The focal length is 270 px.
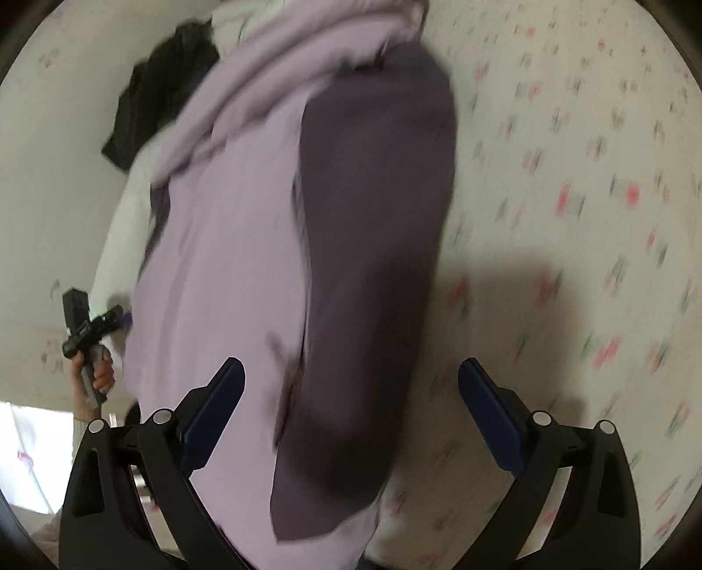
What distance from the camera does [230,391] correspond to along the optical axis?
0.095 metres

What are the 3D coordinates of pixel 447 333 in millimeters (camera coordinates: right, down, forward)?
(46, 21, 118)

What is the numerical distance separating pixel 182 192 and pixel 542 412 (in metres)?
0.410

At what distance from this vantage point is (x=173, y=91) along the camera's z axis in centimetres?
49.5

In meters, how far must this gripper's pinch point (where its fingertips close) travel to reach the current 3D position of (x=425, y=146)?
0.124

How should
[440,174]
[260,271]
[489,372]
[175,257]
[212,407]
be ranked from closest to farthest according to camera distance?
[212,407]
[489,372]
[440,174]
[260,271]
[175,257]

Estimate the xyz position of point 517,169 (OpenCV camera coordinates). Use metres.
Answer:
(0.085, -0.059, 0.107)

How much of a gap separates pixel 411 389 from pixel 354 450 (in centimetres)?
4.2

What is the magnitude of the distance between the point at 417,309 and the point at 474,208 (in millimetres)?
58

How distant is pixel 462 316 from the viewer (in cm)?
11.6

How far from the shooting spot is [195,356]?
0.680 feet

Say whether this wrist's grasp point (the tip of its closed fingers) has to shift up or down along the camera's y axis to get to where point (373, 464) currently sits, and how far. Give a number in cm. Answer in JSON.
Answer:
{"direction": "down", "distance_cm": 5.4}

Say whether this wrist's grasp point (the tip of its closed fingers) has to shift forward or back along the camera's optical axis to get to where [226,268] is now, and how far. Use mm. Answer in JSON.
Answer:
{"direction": "forward", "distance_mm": 75}

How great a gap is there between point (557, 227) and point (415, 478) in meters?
0.139

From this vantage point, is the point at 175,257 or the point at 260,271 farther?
the point at 175,257

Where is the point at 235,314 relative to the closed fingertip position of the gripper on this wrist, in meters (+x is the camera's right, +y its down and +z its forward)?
(-0.083, -0.016, 0.056)

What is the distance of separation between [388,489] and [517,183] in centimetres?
17.3

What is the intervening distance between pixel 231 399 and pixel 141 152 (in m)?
0.880

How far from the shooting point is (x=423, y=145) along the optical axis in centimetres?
13.4

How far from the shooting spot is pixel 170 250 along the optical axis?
28.7 cm

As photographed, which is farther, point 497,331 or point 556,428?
point 497,331

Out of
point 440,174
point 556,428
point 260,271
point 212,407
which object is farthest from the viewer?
point 260,271

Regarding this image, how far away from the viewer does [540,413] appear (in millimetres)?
64

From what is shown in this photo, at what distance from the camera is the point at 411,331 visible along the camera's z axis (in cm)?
12.5

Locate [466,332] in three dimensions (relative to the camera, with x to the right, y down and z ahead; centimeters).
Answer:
(5.4, 2.1, 11.3)

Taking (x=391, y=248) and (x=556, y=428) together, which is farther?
(x=391, y=248)

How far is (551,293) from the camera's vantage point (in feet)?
0.304
